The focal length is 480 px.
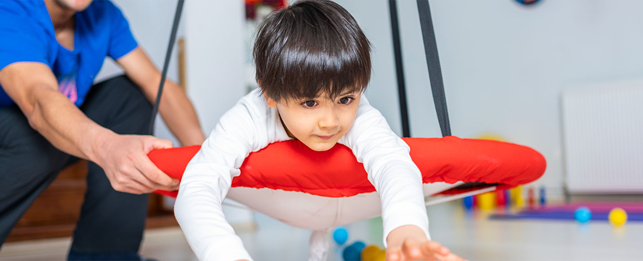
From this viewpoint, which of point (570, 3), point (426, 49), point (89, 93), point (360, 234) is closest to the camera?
point (426, 49)

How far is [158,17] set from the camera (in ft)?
6.89

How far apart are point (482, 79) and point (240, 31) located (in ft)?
4.56

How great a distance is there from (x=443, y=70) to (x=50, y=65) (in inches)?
82.8

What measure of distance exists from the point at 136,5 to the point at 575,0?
6.83ft

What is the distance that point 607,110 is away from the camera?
228cm

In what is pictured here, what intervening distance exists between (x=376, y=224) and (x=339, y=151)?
44.4 inches

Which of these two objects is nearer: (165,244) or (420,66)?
(165,244)

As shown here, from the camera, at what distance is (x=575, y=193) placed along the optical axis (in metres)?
2.41

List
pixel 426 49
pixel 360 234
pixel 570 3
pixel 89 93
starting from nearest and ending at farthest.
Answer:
pixel 426 49, pixel 89 93, pixel 360 234, pixel 570 3

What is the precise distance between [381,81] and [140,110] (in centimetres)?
141

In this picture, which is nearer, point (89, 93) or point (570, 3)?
point (89, 93)

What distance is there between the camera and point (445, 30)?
2643 mm

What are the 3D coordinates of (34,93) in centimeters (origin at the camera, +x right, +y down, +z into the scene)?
(-46, -6, 76)

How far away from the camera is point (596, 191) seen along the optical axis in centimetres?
234

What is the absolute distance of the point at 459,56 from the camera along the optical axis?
265 cm

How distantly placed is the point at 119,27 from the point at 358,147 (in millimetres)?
707

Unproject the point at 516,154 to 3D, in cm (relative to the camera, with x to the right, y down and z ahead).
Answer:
(29, 4, 72)

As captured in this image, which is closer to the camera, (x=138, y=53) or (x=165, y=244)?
(x=138, y=53)

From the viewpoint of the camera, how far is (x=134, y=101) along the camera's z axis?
1.07m

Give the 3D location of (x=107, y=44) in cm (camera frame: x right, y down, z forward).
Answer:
(-47, -19, 105)

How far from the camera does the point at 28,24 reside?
33.0 inches

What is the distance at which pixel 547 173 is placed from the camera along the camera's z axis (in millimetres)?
2496
